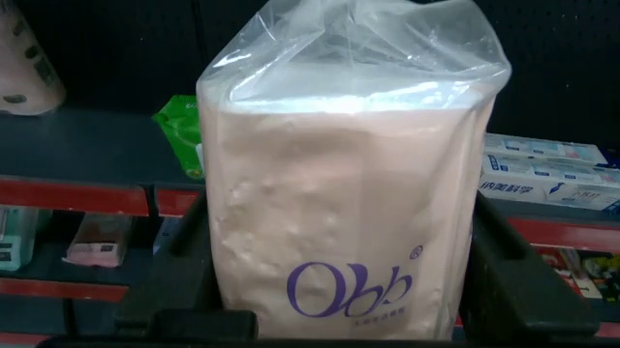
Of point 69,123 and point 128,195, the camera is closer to point 128,195.
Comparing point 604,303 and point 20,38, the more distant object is point 604,303.
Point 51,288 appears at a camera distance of 73.5 cm.
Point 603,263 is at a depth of 82.6 cm.
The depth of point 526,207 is 43.0 cm.
